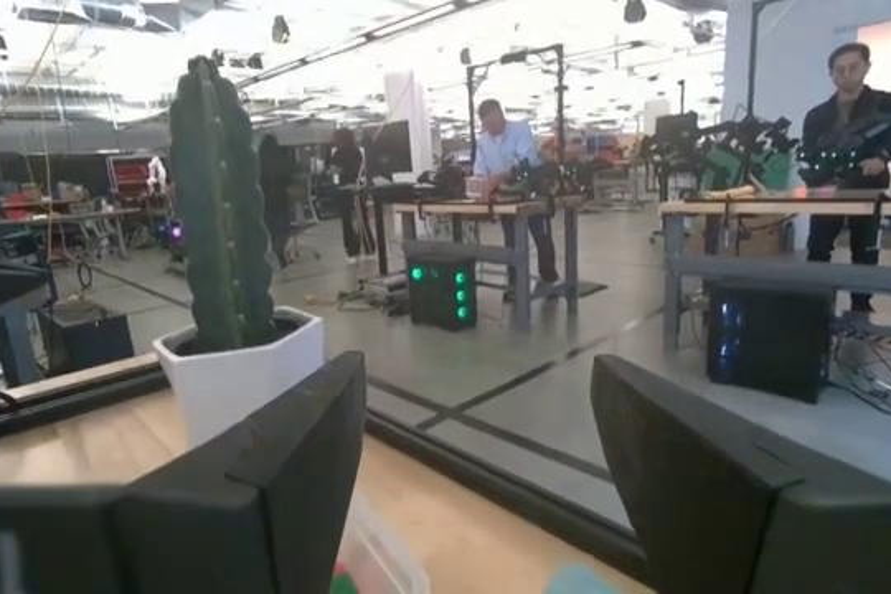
Query: Along the gripper's own up/down axis, how far is the cactus at pixel (213, 155) from the gripper's pointing line?
Result: 0.011 m up.
Query: Work out how far left or right the cactus at pixel (213, 155) is from the claw.
Result: 0.180 m to the left.
Query: How far ahead of the fingertips is the cactus at pixel (213, 155), measured along the gripper's pointing direction?
Result: 0.326 m.
